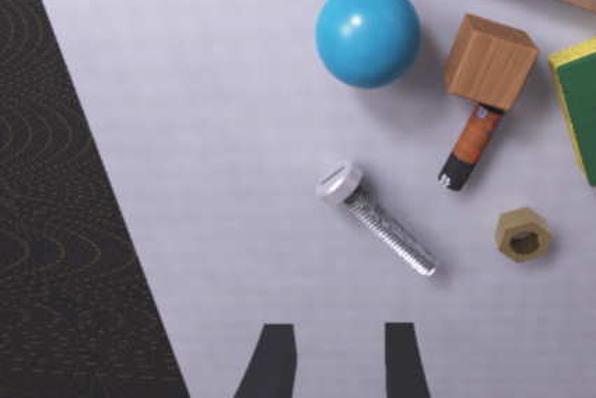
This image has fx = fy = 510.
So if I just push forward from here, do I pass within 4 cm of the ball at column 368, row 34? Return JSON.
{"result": true}

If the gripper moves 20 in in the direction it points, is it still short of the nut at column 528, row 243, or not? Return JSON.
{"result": false}

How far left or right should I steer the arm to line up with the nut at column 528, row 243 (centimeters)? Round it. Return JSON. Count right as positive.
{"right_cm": 14}

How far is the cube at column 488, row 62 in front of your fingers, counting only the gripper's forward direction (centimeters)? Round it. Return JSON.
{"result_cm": 21}

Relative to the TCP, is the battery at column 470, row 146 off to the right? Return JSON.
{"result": true}

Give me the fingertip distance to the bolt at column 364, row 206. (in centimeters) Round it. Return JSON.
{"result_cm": 26}

